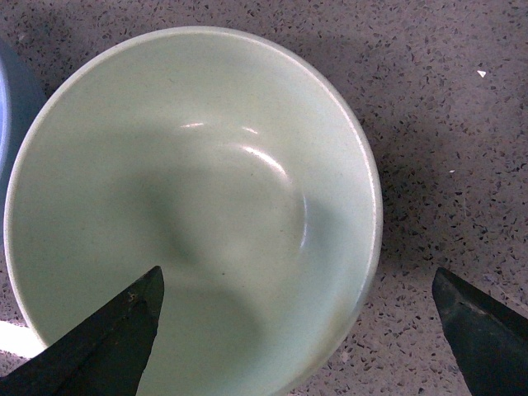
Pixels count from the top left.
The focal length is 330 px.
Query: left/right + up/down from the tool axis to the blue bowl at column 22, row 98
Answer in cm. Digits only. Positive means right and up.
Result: [-10.5, 4.0]
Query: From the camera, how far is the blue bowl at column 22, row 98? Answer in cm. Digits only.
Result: 13.0
